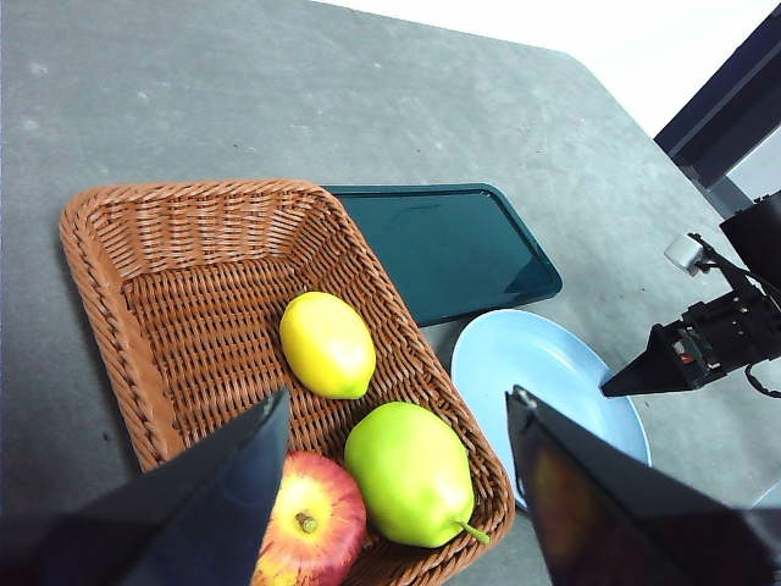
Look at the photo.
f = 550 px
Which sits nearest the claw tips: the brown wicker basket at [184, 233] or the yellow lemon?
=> the yellow lemon
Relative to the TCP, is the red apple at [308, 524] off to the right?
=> nope
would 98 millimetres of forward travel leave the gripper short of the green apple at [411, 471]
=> yep
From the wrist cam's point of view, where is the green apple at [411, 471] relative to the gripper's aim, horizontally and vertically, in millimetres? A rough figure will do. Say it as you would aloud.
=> right: seven millimetres; down: one hundred twenty-six millimetres
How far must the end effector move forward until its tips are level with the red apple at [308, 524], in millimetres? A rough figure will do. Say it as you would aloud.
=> ninety-six millimetres
